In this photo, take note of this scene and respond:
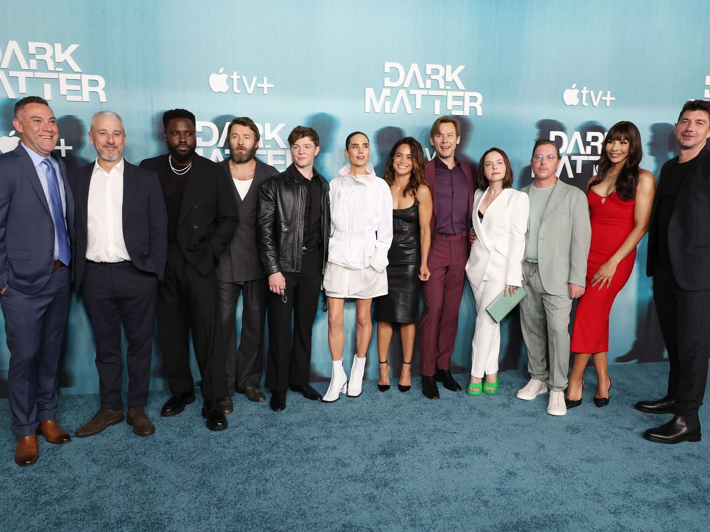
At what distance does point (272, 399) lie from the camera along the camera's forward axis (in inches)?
142

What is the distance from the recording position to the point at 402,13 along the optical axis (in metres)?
3.95

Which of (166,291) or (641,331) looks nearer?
(166,291)

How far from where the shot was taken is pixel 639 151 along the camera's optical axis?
11.2ft

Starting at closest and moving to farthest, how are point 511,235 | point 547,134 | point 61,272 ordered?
point 61,272 < point 511,235 < point 547,134

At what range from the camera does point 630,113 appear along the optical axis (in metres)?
4.45

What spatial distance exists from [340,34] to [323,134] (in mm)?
766

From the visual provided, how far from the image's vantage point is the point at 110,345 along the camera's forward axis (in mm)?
3264

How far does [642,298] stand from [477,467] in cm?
282

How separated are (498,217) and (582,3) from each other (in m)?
2.13

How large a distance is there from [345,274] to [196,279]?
1.02 meters

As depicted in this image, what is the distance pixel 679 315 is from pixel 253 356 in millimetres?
2894

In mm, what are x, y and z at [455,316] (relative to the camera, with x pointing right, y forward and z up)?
(794, 3982, -396)

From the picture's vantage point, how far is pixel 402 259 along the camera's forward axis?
378 centimetres

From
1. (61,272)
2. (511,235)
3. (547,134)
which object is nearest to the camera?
(61,272)

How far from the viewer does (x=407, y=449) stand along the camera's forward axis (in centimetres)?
301

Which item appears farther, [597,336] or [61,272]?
[597,336]

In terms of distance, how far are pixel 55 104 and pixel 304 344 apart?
245 cm

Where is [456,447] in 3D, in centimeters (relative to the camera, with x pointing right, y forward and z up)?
(61, 305, -110)

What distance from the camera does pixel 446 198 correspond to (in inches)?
150

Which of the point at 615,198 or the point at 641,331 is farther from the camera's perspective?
the point at 641,331

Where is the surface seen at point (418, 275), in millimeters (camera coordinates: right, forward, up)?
(480, 3831, -74)

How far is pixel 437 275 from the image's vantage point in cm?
386
